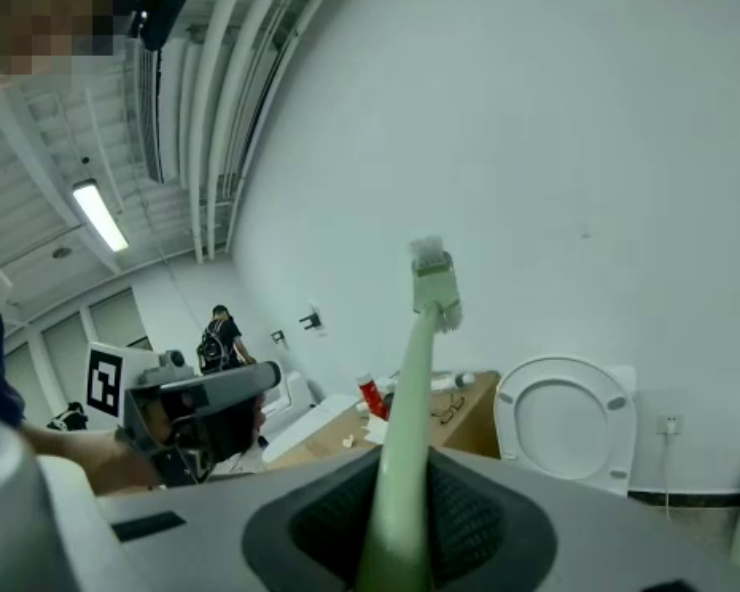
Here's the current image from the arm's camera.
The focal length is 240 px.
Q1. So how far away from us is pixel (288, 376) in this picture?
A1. 2173 millimetres

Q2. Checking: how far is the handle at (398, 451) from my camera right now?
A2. 89 millimetres

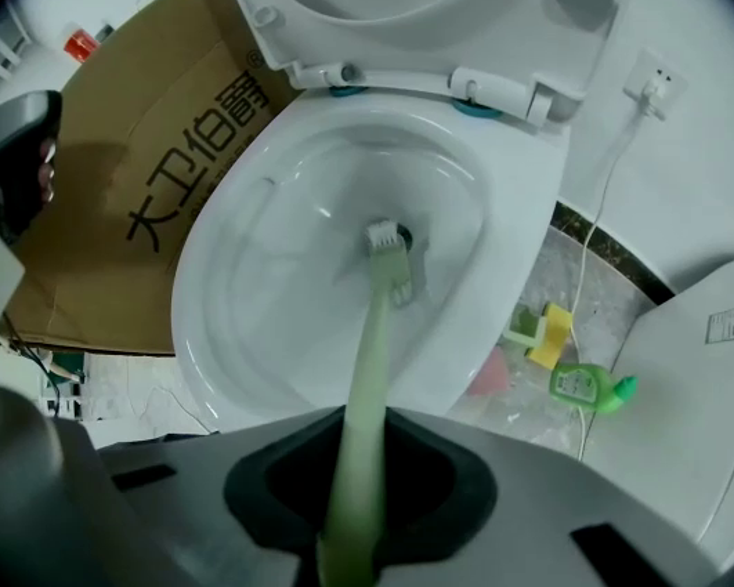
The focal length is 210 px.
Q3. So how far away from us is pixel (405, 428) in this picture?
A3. 77 millimetres

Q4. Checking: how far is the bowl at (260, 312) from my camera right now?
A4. 276 millimetres

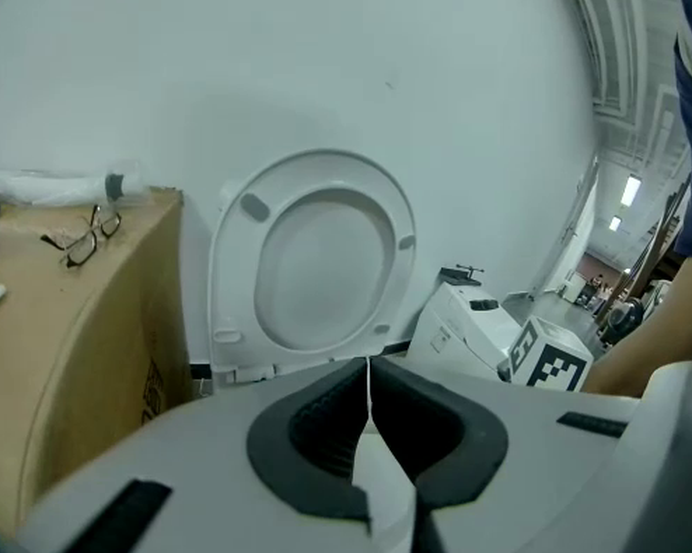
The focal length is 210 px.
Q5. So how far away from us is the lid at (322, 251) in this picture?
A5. 330 millimetres

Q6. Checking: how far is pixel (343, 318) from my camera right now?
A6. 410 millimetres

